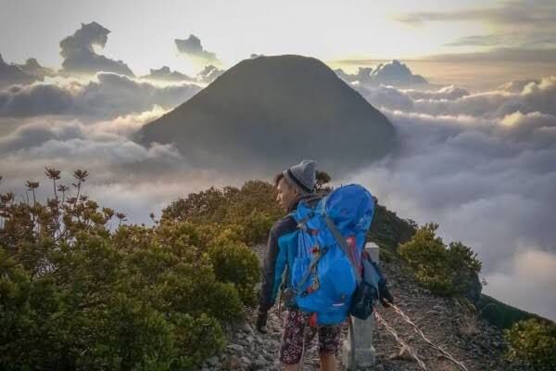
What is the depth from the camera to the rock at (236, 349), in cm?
598.4
